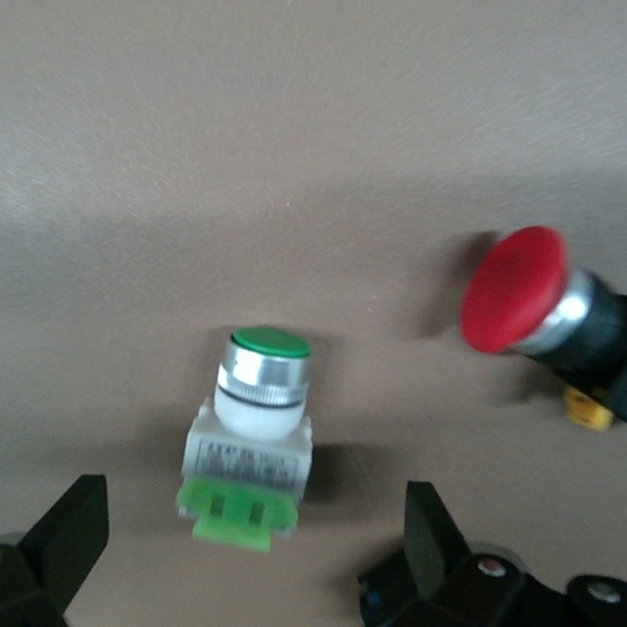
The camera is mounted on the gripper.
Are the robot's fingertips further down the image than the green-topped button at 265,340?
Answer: yes
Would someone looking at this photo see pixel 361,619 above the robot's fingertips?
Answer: no
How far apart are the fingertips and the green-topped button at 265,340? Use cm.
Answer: ~5.7 centimetres
